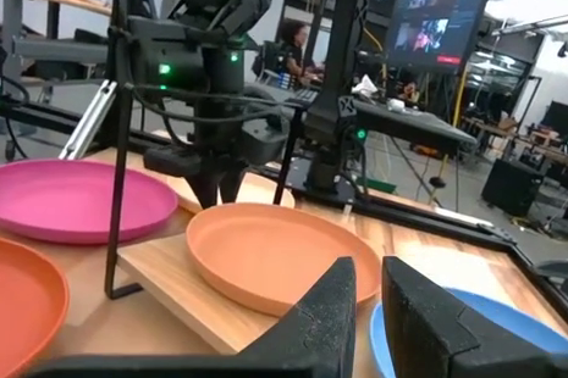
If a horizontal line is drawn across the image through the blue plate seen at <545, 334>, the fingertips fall above it.
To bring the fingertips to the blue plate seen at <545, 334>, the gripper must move 17 cm right, 17 cm down and 18 cm forward.
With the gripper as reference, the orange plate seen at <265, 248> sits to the left.
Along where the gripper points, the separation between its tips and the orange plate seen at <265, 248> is 26 cm.
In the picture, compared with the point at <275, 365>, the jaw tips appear higher.
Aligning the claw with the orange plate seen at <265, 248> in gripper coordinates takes 8 cm left and 13 cm down.
